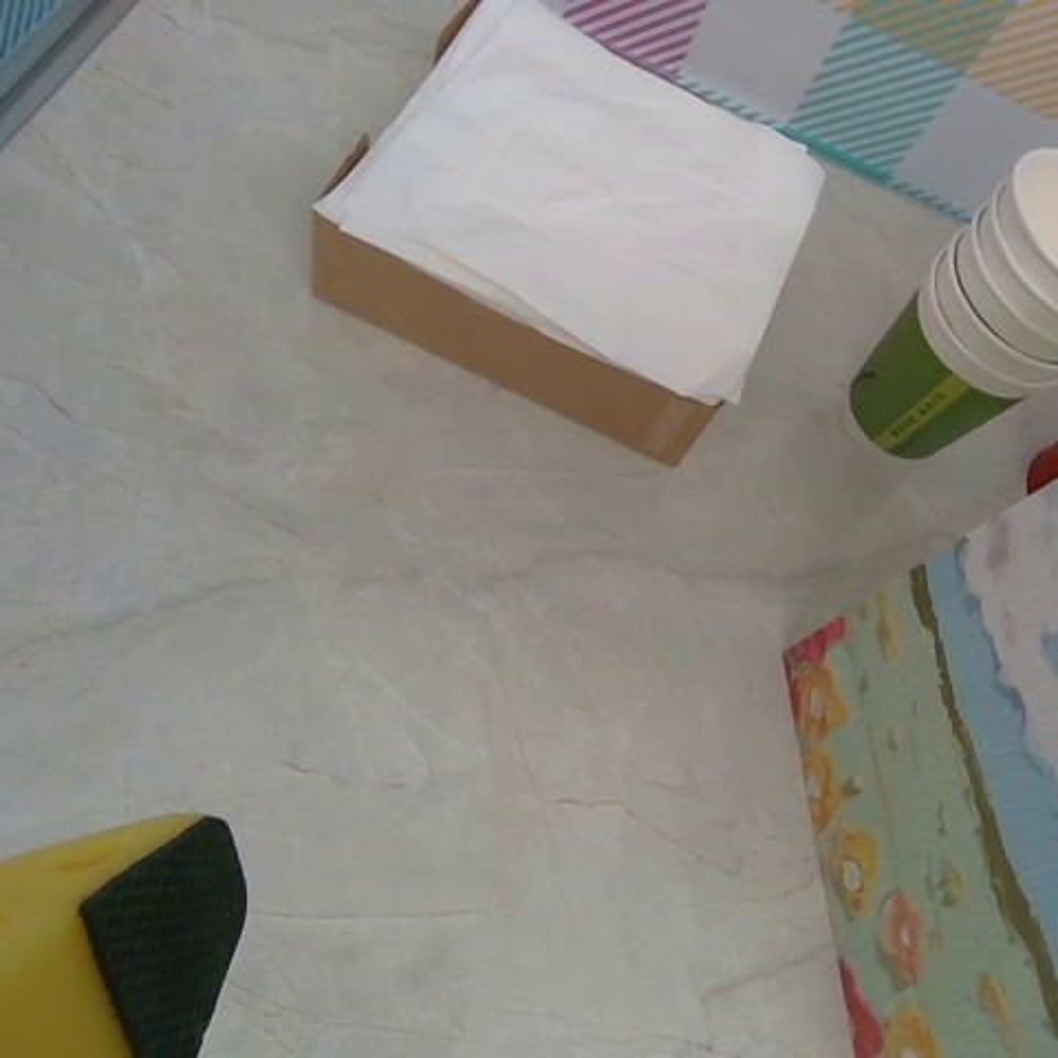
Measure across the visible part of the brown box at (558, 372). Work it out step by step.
True size ~ 20.1 cm
Edge pixels: (313, 253), (696, 439)
Apparent size = sqrt((696 - 313)**2 + (439 - 253)**2) = 426 px
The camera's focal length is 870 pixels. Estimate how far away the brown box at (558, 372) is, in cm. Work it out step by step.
Distance from the camera = focal length * true size / apparent size = 870 * 20.1 / 426 = 41.0 cm
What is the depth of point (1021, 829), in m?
0.270
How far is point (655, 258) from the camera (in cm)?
43.3
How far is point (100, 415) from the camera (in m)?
0.371
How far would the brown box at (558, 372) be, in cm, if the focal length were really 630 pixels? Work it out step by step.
Distance from the camera = focal length * true size / apparent size = 630 * 20.1 / 426 = 29.7 cm
